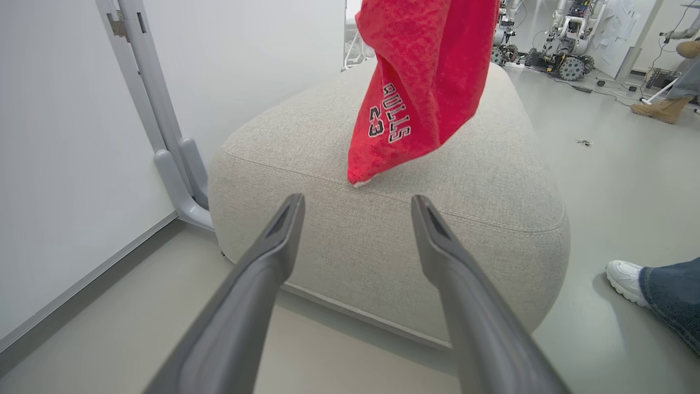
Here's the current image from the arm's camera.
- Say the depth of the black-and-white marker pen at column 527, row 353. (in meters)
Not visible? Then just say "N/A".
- N/A
- For this photo, is the spot at pixel column 338, row 127 or the spot at pixel column 177, row 180 closer to the camera?
- The spot at pixel column 338, row 127
- Point to a grey seat, then give the depth in meters. Not visible? Then just say "N/A".
- column 383, row 245, 0.341 metres
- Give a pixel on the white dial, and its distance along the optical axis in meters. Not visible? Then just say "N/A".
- N/A
